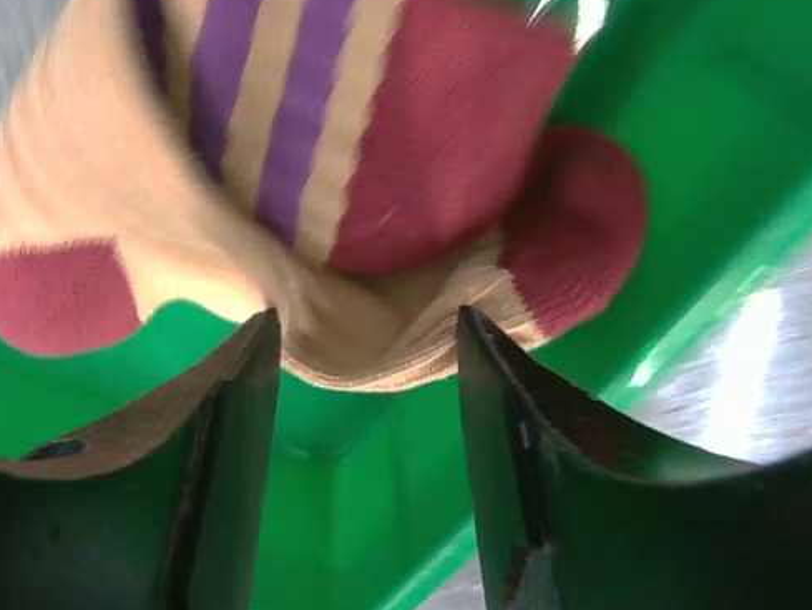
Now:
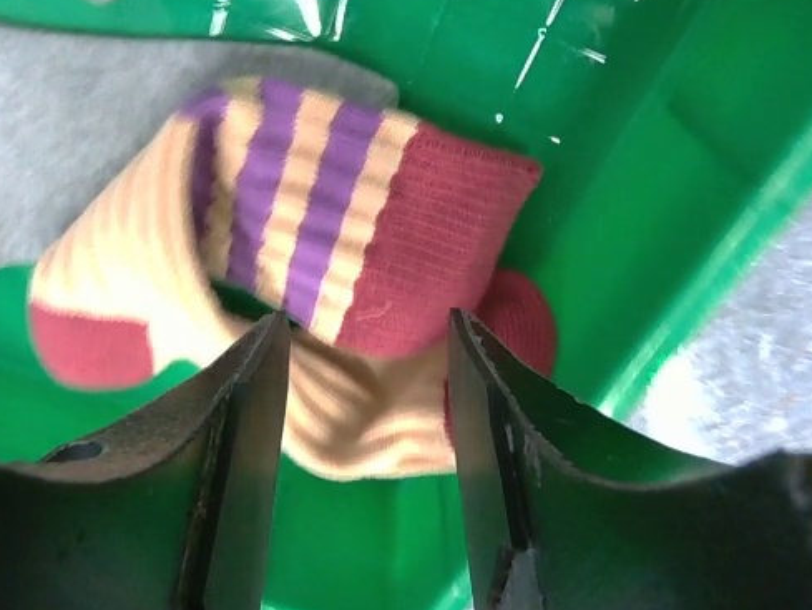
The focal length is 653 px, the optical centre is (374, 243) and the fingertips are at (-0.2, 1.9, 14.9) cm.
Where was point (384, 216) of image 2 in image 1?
[380, 100]
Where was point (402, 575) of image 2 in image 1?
[344, 564]
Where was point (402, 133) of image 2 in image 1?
out of view
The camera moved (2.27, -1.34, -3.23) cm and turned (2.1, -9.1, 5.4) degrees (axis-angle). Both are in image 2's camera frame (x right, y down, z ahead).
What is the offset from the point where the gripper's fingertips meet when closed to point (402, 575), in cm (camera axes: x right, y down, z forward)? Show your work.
In image 1: (344, 564)
Lens distortion: small
Corrected for the turn = (344, 564) rotated by (-2.1, 9.1, -5.4) degrees = (481, 594)
Disparity in x = 481 - 402 = 79 px
Pixels from centre = 481 - 374 = 107 px
Depth = (focal length * move right - pixels from centre * move ahead) / disparity = (653 * 2.27 - 107 * (-3.23)) / 79 = (1482.31 - (-345.61)) / 79 = 1827.92 / 79 = 23.1 cm
Right of the camera = (x - centre x) * depth / focal length = (402 - 374) * 23.1 / 653 = 1.0 cm
Down from the camera = (y - centre y) * depth / focal length = (575 - 243) * 23.1 / 653 = 11.7 cm
Offset = (right, down, depth) - fingertips = (1.0, 11.7, 23.1) - (-0.2, 1.9, 14.9) = (1.2, 9.8, 8.2) cm
Between the fingers? no
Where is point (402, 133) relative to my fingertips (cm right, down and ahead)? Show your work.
In image 1: out of view, so can't triangulate
Depth by eye: about 16.6 cm
Right of the camera = (x - centre x) * depth / focal length = (402 - 374) * 16.6 / 653 = 0.7 cm
Down from the camera = (y - centre y) * depth / focal length = (133 - 243) * 16.6 / 653 = -2.8 cm
Offset = (right, down, depth) - fingertips = (0.7, -2.8, 16.6) - (-0.2, 1.9, 14.9) = (0.9, -4.7, 1.7) cm
Between the fingers? no
